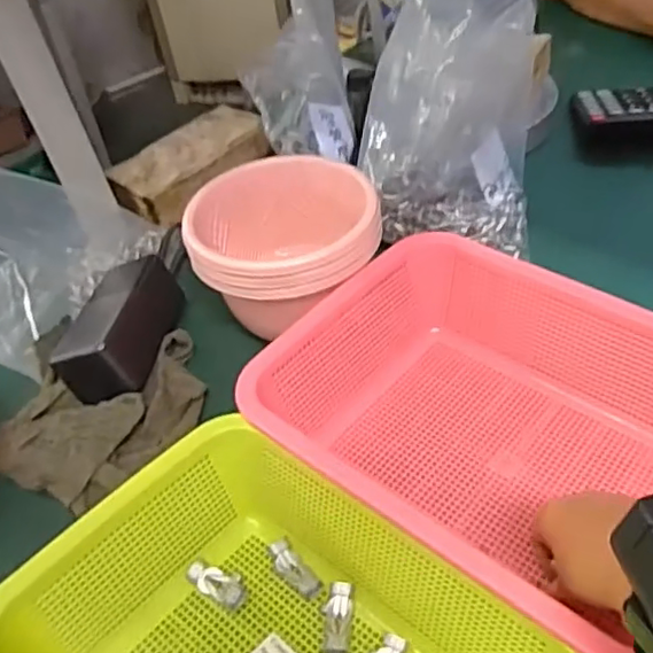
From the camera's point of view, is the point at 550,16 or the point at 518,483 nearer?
the point at 518,483

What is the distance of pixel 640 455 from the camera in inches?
17.77

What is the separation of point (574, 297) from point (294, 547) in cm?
25.7

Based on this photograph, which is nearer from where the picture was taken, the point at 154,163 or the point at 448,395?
the point at 448,395

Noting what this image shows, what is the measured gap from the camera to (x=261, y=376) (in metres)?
0.45

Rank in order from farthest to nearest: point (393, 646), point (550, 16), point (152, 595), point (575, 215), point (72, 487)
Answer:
point (550, 16) > point (575, 215) > point (72, 487) > point (152, 595) > point (393, 646)

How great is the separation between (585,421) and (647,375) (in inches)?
2.10

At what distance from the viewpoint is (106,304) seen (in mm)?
564

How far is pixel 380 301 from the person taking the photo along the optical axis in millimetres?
519

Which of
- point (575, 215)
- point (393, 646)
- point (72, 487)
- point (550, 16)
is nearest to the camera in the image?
point (393, 646)

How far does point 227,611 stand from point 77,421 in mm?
167

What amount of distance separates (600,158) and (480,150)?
210mm

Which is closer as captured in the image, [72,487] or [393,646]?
[393,646]

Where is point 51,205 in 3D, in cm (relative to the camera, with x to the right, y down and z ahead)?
(-25.1, -11.1, 65.4)

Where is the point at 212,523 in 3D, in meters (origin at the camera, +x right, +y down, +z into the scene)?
(-0.069, 0.126, 0.438)

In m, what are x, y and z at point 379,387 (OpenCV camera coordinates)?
(0.044, 0.048, 0.528)

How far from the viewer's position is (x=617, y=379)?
47.0cm

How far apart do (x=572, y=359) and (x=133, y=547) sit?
0.32 meters

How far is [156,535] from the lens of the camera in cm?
41.2

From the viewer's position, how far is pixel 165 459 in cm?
40.9

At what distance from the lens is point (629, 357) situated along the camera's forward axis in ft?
1.50

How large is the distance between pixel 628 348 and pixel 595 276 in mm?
239

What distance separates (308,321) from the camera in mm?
480
